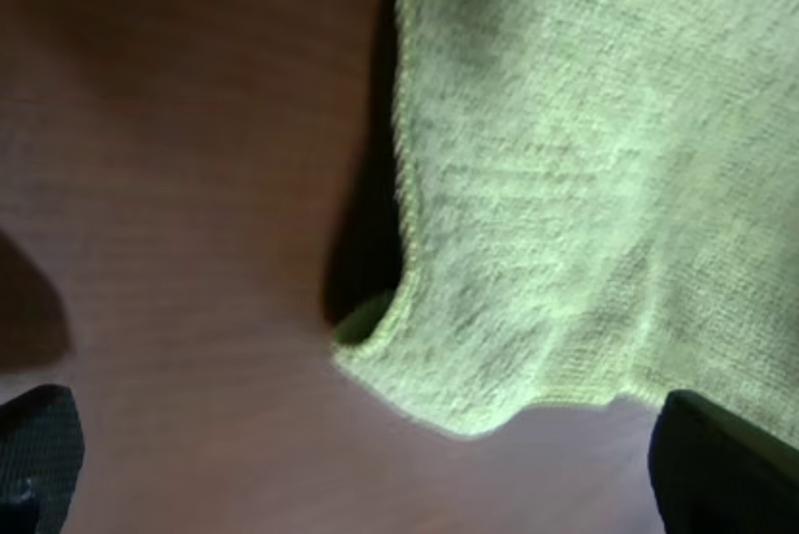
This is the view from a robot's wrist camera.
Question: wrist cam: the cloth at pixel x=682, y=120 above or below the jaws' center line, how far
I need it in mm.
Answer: 10 up

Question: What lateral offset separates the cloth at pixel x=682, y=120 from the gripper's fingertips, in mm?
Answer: 99 to the right

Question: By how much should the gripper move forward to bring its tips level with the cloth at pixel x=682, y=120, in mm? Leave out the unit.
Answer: 110

